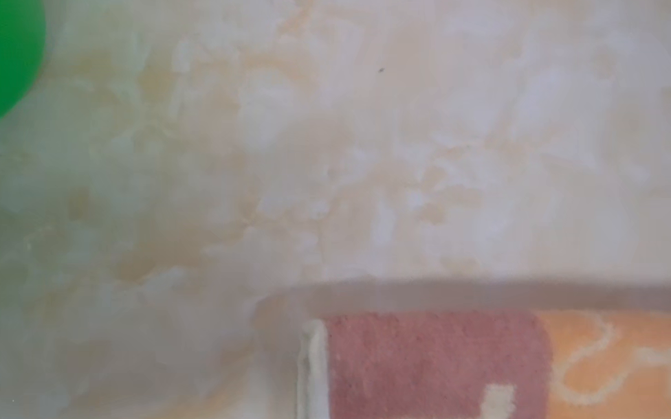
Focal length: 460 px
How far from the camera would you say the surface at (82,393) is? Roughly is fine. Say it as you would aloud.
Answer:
Fourteen centimetres
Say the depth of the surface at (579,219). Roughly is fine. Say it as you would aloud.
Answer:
Eighteen centimetres
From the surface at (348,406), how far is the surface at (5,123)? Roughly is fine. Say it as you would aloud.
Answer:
Fifteen centimetres
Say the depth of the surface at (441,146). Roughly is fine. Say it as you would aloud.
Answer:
Eighteen centimetres
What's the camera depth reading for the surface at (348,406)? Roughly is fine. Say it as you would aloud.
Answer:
Fifteen centimetres
